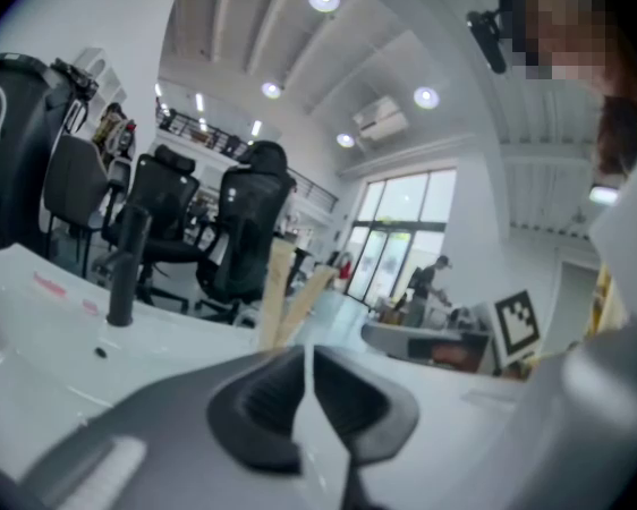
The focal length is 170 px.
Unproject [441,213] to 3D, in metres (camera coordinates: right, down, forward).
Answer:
(3.010, -1.021, 3.675)

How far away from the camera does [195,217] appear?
3460 millimetres

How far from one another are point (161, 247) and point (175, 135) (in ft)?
17.32

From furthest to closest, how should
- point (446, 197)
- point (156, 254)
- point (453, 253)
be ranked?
point (446, 197) → point (453, 253) → point (156, 254)

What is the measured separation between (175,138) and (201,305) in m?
5.20

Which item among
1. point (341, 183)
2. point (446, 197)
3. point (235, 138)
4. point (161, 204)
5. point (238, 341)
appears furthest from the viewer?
point (341, 183)

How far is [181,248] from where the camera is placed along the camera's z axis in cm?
73.8

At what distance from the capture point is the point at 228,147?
4.46 m

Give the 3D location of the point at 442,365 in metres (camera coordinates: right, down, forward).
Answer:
(0.120, 0.103, 0.126)

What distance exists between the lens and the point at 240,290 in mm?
737

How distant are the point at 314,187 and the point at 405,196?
3.11 m

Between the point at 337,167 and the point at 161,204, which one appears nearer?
the point at 161,204

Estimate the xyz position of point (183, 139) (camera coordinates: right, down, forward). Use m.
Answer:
(-3.698, -3.266, 3.420)

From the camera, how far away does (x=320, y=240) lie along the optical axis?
6065mm

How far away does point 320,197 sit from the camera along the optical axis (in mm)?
6225

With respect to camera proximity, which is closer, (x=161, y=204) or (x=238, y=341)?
(x=238, y=341)

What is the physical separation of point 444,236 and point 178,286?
4.38 meters

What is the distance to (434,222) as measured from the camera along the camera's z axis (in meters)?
3.76

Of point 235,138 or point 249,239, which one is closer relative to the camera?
point 249,239

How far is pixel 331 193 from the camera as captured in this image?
6.38m

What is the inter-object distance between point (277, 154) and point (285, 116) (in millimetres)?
5851

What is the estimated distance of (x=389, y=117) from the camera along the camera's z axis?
12.037 ft

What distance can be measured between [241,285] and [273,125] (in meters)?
6.16
